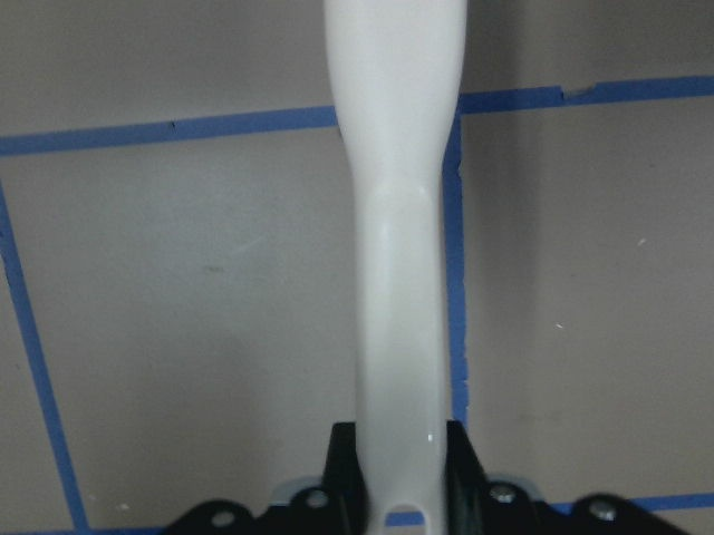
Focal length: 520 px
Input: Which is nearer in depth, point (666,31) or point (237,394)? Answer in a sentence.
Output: Of point (666,31) and point (237,394), the lower depth value goes to point (666,31).
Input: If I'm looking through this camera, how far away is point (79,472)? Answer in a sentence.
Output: In this image, the depth of point (79,472) is roughly 31.5 cm.
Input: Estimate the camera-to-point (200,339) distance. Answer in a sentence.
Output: From the lens, point (200,339) is about 29.0 cm away.
